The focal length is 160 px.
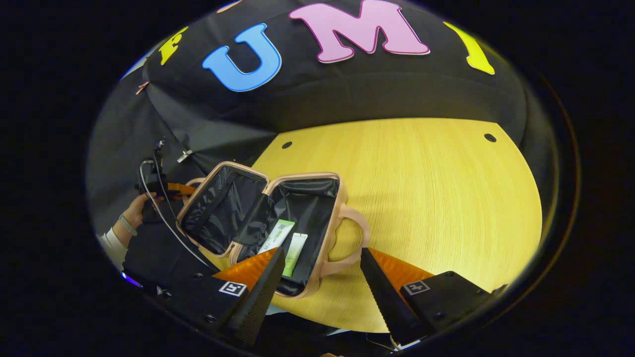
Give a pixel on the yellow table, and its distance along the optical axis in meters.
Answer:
(421, 198), 0.316 meters

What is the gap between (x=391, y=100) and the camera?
1.486 feet

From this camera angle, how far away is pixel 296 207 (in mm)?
434

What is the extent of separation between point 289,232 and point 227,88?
670 mm

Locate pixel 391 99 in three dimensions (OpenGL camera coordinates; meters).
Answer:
(0.260, 0.336, -0.448)

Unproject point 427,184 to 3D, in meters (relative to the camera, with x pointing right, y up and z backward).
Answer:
(0.274, -0.005, -0.332)

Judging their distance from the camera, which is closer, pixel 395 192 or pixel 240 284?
pixel 240 284

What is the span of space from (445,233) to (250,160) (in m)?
0.932

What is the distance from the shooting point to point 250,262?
0.348 feet

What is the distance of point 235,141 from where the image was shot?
0.746m

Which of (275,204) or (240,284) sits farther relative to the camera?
(275,204)

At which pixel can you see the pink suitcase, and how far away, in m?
(342, 198), 0.344 m

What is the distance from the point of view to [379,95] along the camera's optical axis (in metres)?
0.449

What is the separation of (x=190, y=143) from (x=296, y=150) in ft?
1.985

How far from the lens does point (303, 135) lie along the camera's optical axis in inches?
28.06

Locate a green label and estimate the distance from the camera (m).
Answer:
(276, 236), 0.366 m

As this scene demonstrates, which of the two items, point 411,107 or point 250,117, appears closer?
point 411,107

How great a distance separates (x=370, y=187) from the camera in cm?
39.7

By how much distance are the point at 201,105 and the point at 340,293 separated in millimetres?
987

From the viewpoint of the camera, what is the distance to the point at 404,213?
313mm
